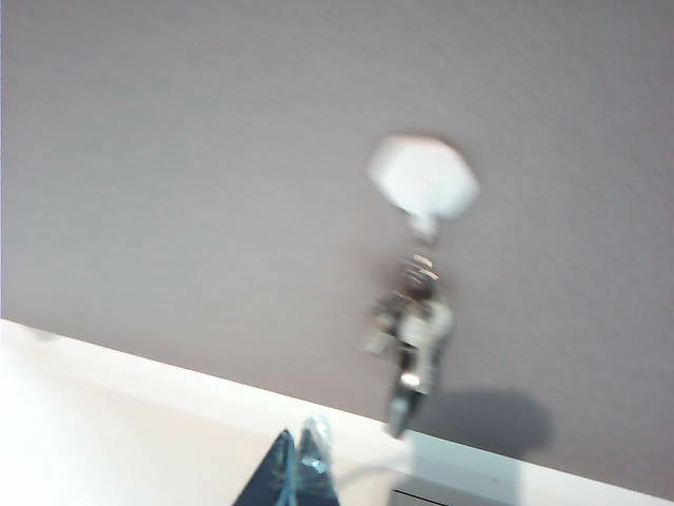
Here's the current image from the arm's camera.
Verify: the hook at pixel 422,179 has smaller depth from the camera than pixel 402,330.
yes

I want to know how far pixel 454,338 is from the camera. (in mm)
It's about 232 mm away.

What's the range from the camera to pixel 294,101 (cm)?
15.3 cm, roughly.

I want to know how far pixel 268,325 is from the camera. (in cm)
27.7 cm or so.

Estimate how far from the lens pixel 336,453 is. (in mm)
Roughly 354 mm from the viewpoint.

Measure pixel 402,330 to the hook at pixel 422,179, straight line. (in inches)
About 3.3 in, straight-line.

